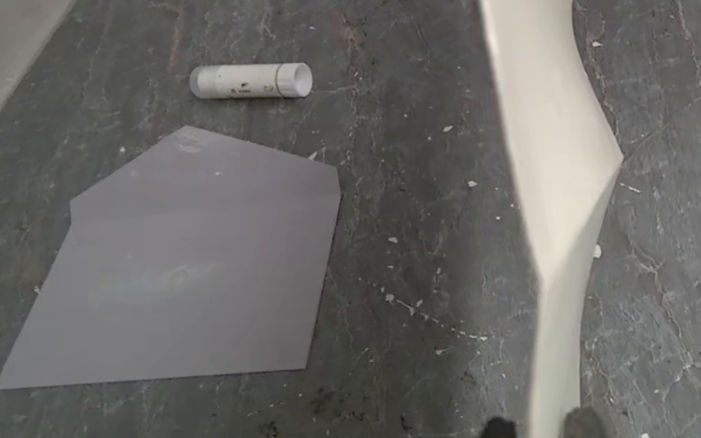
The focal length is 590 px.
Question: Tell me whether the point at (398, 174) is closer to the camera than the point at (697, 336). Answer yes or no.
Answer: no

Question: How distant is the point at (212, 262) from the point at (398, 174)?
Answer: Approximately 137mm.

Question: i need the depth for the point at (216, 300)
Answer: Close to 448mm.

